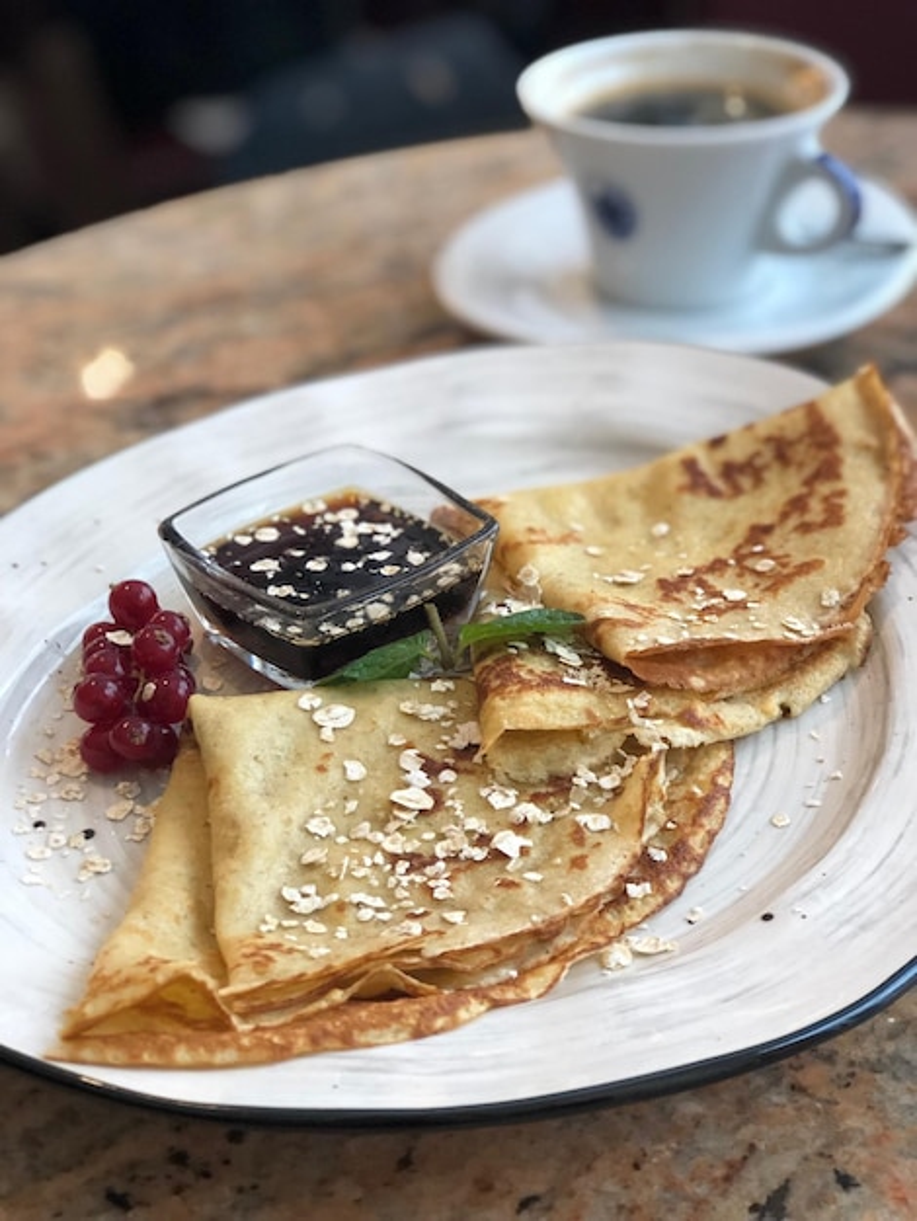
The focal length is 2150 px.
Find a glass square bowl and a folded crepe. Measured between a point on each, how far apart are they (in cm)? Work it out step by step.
Glass square bowl: at (326, 558), depth: about 51.8 cm
Folded crepe: at (373, 880), depth: about 44.2 cm
Difference across the image: about 7.0 cm
Depth difference = 51.8 - 44.2 = 7.6 cm
Straight-line distance = sqrt(difference across the image^2 + depth difference^2) = sqrt(7.0^2 + 7.6^2) = 10.3 cm
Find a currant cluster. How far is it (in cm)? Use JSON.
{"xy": [133, 681], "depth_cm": 49.7}
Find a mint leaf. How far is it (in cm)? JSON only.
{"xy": [521, 627], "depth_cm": 48.6}
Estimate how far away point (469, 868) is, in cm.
44.3
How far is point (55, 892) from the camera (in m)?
0.452
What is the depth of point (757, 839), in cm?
46.0
